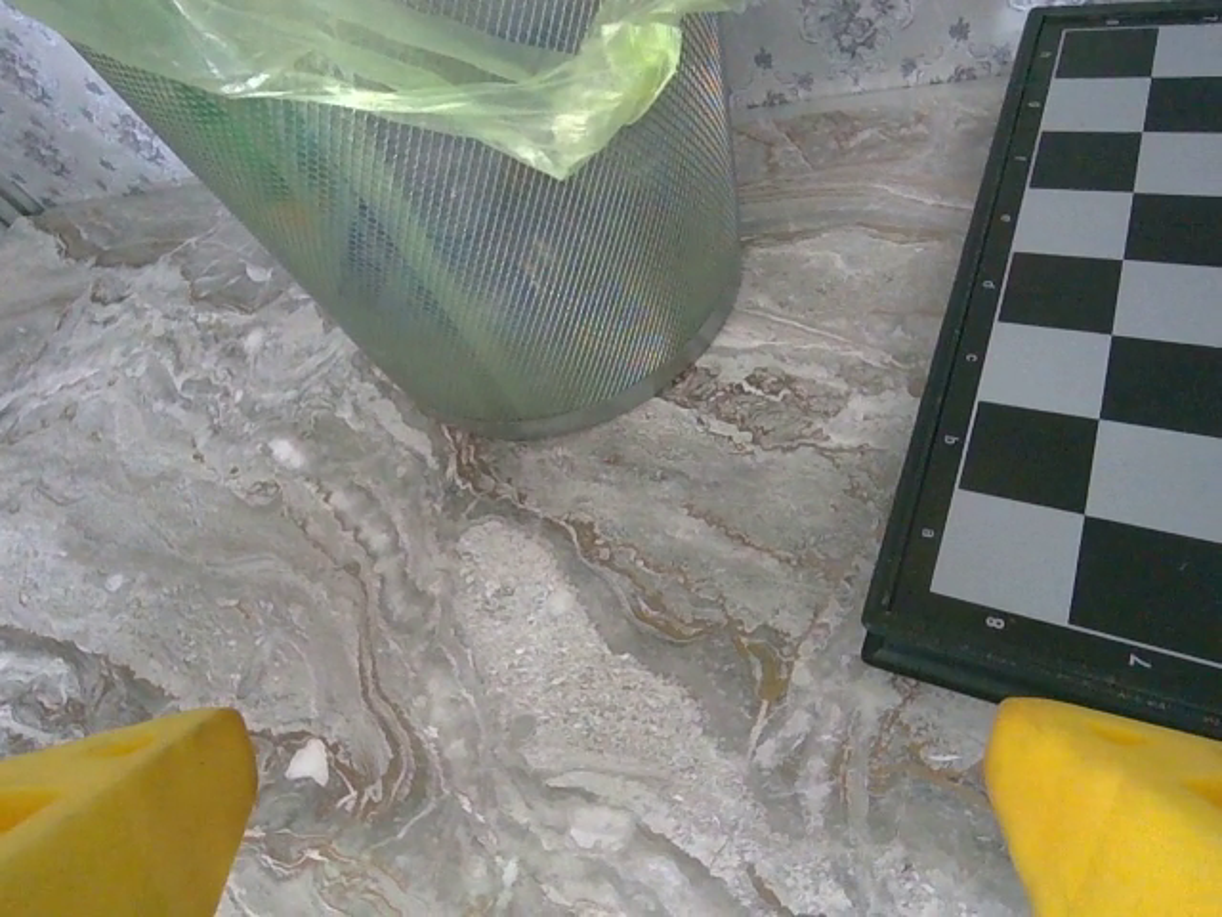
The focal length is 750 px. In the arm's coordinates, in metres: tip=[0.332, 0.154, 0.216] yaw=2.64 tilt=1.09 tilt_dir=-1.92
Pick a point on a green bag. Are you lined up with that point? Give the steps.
Green bag: at (392, 58)
Spot straight below the gripper: (787, 898)
Gap right in the image ~ -0.055 m
Gap up in the image ~ 0.174 m
Image right, in the arm's axes = (cos(yaw), sin(yaw)) = (cos(2.64), sin(2.64)) = (-0.877, 0.481)
Image up, in the arm's axes = (-sin(yaw), cos(yaw)) = (-0.481, -0.877)
Move = gap right * image right + gap up * image up = -0.055 * (-0.877, 0.481) + 0.174 * (-0.481, -0.877) = (-0.035, -0.179) m
Target = tip + move = (0.332, 0.154) + (-0.035, -0.179) = (0.297, -0.025) m
Length of the move = sqrt((-0.035)**2 + (-0.179)**2) = 0.182 m
Lined up (within 0.02 m)? 0.182 >= 0.02, so no
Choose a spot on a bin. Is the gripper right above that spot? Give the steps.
Bin: at (531, 304)
Spot straight below the gripper: (787, 898)
Gap right in the image ~ -0.062 m
Gap up in the image ~ 0.202 m
Image right, in the arm's axes = (cos(yaw), sin(yaw)) = (cos(2.64), sin(2.64)) = (-0.877, 0.481)
Image up, in the arm's axes = (-sin(yaw), cos(yaw)) = (-0.481, -0.877)
Move = gap right * image right + gap up * image up = -0.062 * (-0.877, 0.481) + 0.202 * (-0.481, -0.877) = (-0.043, -0.207) m
Target = tip + move = (0.332, 0.154) + (-0.043, -0.207) = (0.289, -0.053) m
Length of the move = sqrt((-0.043)**2 + (-0.207)**2) = 0.211 m
Lined up (within 0.02 m)? 0.211 >= 0.02, so no
